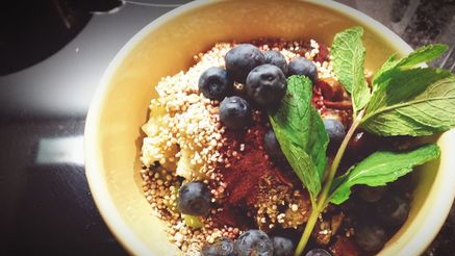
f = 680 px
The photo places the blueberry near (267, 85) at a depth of 0.236 m.
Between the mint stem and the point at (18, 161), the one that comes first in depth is the mint stem.
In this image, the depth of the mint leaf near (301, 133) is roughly 0.236 m.
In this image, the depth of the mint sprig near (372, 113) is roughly 0.245 m.
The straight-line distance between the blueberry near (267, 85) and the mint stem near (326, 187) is 0.042 m.
